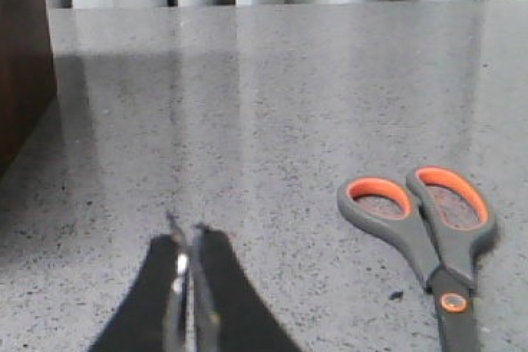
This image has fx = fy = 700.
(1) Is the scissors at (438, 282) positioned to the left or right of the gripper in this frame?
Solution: right
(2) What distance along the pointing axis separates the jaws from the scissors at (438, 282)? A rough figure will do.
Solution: 0.17 m
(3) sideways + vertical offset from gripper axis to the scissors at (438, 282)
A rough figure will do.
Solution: right by 0.11 m / down by 0.12 m
